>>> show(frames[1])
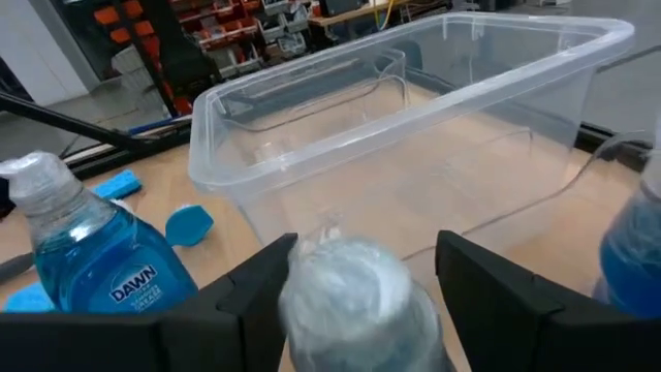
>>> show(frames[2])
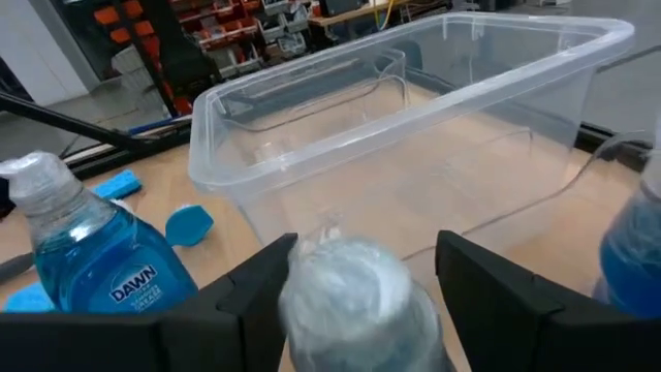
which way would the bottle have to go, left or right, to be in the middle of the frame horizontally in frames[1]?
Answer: right
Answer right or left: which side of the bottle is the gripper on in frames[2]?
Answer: right
